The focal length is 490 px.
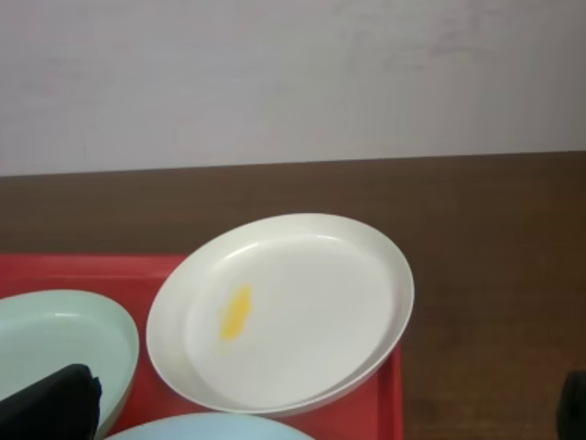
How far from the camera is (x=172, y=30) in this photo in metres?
0.570

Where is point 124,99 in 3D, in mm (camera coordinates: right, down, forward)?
(-210, -151, 617)

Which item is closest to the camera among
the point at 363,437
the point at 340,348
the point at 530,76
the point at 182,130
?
the point at 363,437

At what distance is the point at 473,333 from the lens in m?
0.336

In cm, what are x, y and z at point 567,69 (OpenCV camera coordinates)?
(32.8, -18.0, 55.2)

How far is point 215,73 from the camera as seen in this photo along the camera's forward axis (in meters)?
0.590

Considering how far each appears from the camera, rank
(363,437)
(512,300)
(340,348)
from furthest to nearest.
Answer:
(512,300) > (340,348) > (363,437)

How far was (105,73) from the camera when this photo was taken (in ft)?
1.980

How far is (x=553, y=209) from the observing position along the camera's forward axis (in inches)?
18.51

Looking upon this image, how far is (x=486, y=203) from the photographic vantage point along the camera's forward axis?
49.5 cm

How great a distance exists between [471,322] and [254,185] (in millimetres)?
318

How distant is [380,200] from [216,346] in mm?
257

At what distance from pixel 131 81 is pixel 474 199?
430 mm

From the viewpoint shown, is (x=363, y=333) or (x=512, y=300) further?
(x=512, y=300)

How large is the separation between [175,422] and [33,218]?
38.7cm

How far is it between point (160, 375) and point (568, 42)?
556mm

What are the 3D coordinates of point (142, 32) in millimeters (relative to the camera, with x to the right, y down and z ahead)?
(-175, -220, 575)

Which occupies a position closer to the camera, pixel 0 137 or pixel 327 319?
pixel 327 319

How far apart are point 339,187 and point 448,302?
0.742 ft

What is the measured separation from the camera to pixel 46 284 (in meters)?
0.439

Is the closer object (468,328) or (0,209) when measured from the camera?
(468,328)

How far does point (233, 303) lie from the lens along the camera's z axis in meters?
0.370

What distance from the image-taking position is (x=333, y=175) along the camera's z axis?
1.933ft
